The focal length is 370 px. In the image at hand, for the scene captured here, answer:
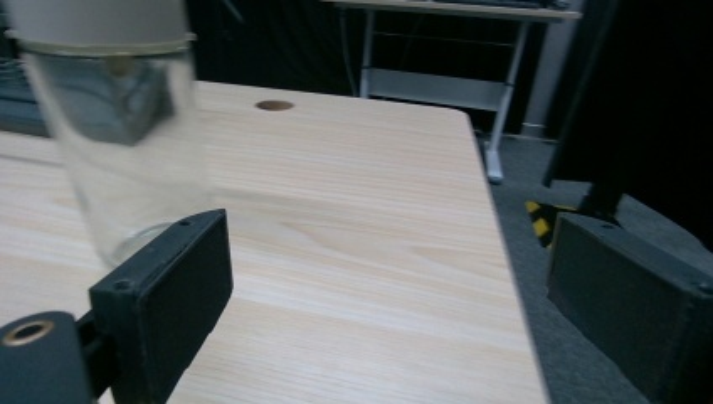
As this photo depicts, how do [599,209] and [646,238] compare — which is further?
[646,238]

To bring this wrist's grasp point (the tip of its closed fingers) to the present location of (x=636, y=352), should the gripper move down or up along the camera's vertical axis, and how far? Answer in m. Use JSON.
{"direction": "down", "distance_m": 0.022}

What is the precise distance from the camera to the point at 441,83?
77.57 inches

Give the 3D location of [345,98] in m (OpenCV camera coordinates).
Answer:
(-0.015, -0.149, 0.530)

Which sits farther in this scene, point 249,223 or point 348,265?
point 249,223

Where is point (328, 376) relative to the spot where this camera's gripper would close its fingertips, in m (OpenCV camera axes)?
(-0.020, 0.065, 0.037)

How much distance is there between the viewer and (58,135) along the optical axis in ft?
0.494

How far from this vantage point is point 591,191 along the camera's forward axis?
1.267m

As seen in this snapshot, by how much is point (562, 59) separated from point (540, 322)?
5.726 ft

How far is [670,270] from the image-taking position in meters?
0.064

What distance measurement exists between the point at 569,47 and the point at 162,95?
7.980 ft

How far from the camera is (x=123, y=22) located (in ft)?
0.432

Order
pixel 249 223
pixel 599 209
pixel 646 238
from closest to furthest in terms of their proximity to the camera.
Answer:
pixel 249 223
pixel 599 209
pixel 646 238

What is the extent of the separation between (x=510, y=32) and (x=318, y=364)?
86.88 inches

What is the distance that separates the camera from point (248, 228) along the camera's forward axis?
235mm

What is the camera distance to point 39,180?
26.8cm

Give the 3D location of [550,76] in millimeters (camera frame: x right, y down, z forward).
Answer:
(1159, -744, 2161)

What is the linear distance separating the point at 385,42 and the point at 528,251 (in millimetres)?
1383

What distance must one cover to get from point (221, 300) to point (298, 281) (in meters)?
0.107

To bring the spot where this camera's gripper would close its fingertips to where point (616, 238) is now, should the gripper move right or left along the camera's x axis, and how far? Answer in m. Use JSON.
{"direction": "right", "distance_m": 0.046}

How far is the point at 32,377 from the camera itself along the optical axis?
0.045m

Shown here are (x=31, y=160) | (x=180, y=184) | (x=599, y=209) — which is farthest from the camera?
(x=599, y=209)

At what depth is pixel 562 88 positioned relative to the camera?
2.151 m

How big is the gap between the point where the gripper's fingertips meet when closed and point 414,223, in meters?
0.144

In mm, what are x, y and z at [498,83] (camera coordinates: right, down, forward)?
(746, -619, 1905)

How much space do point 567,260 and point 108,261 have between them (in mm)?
200

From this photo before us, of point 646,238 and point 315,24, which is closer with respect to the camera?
point 646,238
